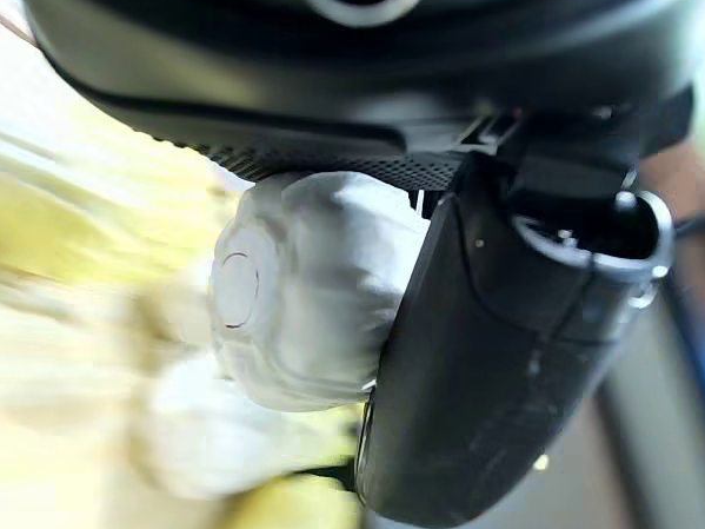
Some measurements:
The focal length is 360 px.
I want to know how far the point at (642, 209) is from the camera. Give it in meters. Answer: 0.053 m
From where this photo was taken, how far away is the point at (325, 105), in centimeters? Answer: 5.1 cm
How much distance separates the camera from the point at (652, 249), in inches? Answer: 2.0 in
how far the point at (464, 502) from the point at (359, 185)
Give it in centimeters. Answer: 7.9 cm
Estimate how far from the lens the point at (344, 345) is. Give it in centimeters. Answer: 8.9 cm
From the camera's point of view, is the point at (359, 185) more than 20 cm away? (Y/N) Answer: N
